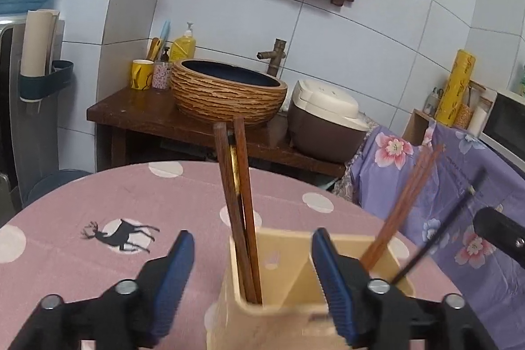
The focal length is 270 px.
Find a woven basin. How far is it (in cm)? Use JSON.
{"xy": [209, 90], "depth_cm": 70.7}
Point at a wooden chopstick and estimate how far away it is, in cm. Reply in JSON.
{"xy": [246, 172], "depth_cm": 17.6}
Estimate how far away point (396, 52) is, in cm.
104.5
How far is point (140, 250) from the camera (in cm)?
32.8
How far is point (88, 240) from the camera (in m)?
0.309
